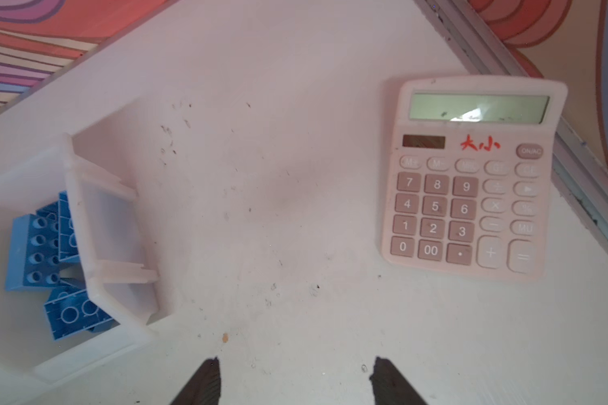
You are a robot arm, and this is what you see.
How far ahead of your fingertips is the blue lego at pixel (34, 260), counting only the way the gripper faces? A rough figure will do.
~14 cm.
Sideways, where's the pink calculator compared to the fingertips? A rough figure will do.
Right: 14 cm.
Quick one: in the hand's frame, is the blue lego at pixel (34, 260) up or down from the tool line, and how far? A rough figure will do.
Down: 5 cm.
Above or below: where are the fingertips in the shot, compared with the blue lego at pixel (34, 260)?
Below.
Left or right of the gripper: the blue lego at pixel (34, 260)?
Left.
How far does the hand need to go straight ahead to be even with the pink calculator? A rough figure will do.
~14 cm.
